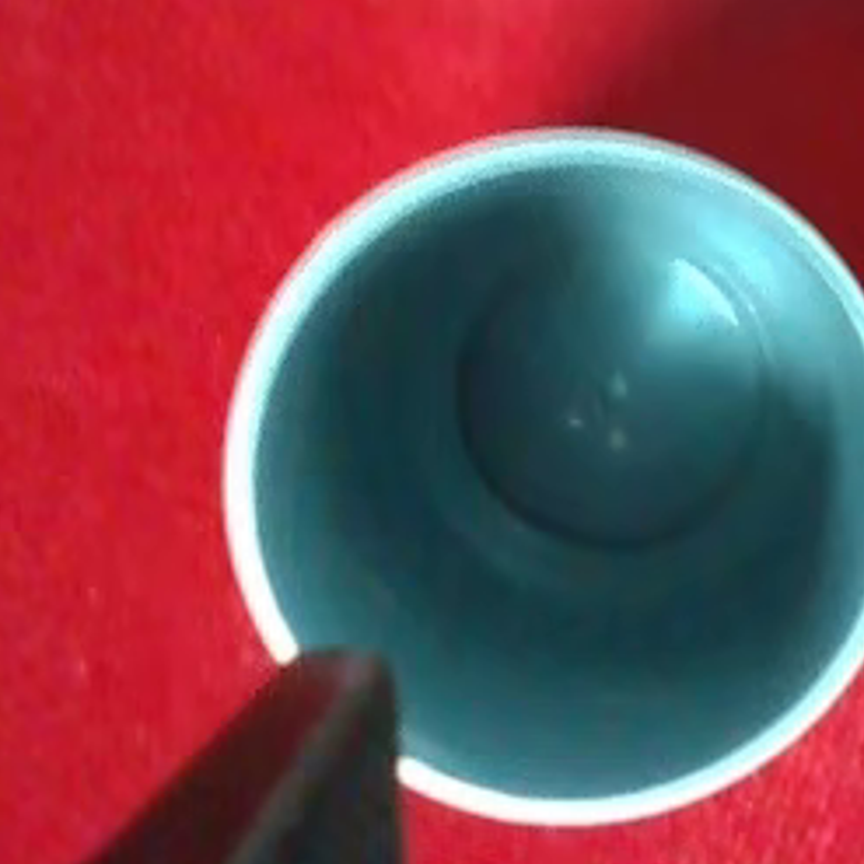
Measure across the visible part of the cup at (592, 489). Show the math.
True span ≈ 7.3 cm
Opposite edges: (329, 226), (819, 716)
Span in the image = √((819 - 329)² + (716 - 226)²) = 693 px
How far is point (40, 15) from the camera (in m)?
0.316
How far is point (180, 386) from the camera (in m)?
0.319
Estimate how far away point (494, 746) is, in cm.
23.7
